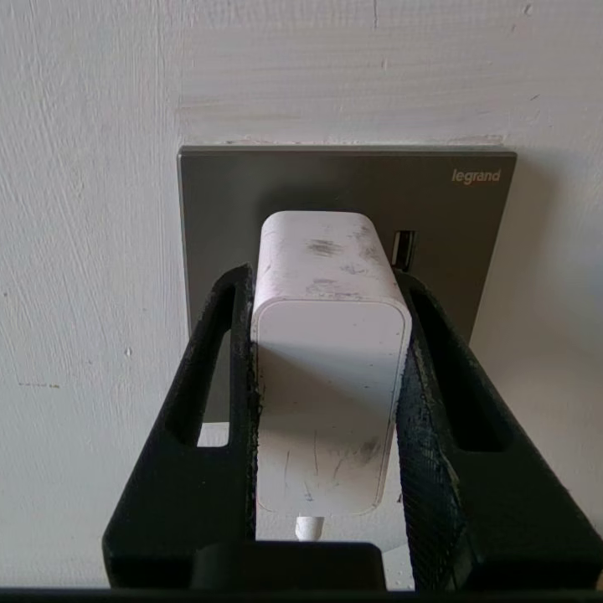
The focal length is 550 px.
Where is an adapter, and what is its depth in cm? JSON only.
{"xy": [330, 368], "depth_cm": 10.4}
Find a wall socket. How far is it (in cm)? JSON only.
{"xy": [456, 218], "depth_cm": 14.6}
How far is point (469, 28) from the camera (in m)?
0.128
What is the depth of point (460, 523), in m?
0.068
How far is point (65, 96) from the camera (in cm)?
13.1
